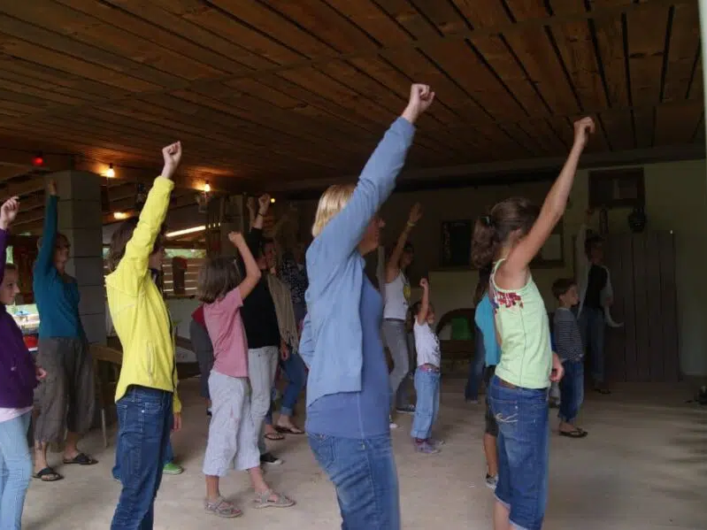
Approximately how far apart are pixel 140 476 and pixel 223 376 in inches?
44.3

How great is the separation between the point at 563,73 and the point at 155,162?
14.6 feet

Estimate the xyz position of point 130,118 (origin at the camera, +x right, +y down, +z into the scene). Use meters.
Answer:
(-1.63, -1.07, 4.86)

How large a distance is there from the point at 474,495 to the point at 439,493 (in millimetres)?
207

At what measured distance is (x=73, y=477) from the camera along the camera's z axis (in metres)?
4.49

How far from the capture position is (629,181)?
7815mm

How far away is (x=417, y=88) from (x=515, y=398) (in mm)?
1223

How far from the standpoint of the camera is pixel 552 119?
550 cm

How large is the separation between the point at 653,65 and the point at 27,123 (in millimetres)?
4397

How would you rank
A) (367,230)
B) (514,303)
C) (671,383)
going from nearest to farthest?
(367,230) < (514,303) < (671,383)

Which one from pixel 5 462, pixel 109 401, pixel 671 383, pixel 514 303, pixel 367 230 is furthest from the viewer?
pixel 671 383

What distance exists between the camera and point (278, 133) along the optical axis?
18.4ft

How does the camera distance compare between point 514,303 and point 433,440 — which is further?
point 433,440

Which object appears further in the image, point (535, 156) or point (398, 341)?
point (535, 156)

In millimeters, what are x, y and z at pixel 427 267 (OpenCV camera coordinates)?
(1163, 42, 10377)

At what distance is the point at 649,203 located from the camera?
25.1 feet

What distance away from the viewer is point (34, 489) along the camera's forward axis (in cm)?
427

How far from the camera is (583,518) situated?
3.48 m

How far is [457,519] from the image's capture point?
3.52 m

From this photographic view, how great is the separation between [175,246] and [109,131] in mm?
7156

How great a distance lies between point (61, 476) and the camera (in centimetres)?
448

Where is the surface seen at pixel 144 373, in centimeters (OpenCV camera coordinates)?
(-82, 43, 262)

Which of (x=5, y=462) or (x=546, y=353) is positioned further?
(x=5, y=462)
